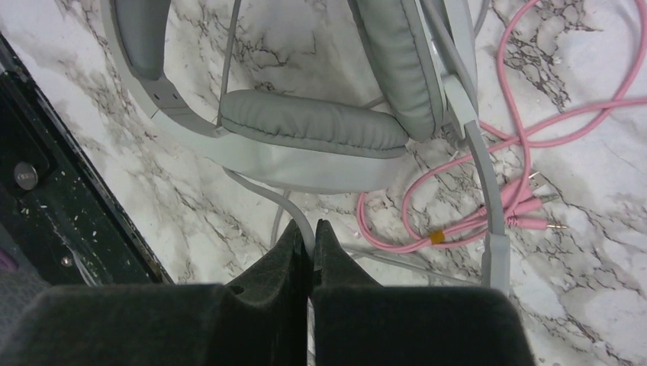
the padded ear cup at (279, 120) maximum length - 104 mm
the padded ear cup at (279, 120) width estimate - 25 mm
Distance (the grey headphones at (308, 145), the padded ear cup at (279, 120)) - 19 mm
